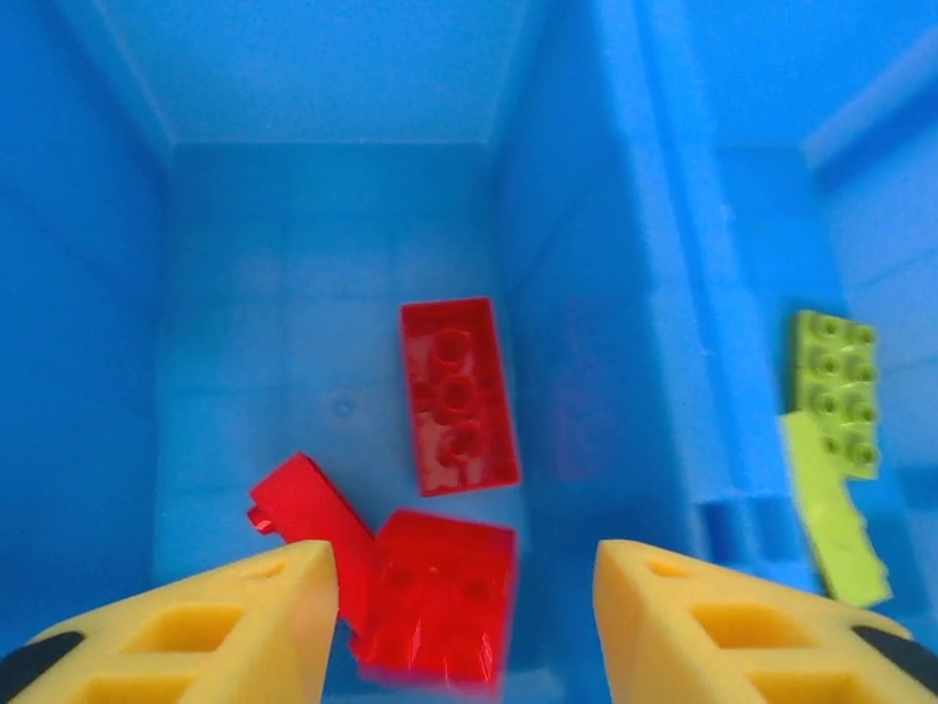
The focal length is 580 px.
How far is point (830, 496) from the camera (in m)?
0.189
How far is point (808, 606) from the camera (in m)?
0.067
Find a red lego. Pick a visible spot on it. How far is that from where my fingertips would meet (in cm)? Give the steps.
Where the fingertips would meet: pixel (465, 571), depth ≈ 9.3 cm
Red lego: pixel (463, 439), depth ≈ 19.2 cm
Forward = object depth − fingertip depth = 19.2 − 9.3 = 9.9 cm
Right of the fingertips ≈ 0.0 cm
Down from the fingertips ≈ -0.7 cm
Straight-line distance = √(forward² + right² + down²) = √(9.9² + 0.0² + (-0.7)²) = 9.9 cm
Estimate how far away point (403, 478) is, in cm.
20.2
